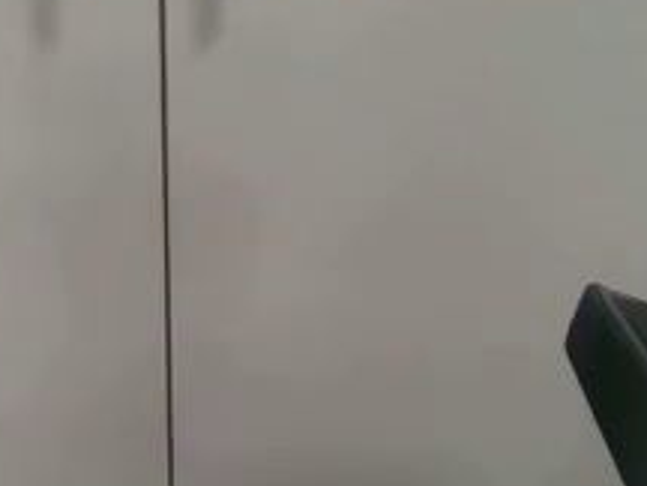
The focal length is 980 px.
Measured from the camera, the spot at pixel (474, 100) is 20.7 in away.
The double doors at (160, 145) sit 20.2 in from the camera.
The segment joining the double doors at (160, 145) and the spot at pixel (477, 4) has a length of 6.5 in.
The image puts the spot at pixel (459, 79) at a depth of 20.4 in.
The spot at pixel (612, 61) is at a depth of 20.7 in.
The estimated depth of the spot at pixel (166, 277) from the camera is 22.2 in.
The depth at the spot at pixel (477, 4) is 19.5 in.
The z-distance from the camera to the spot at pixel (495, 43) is 20.1 in.
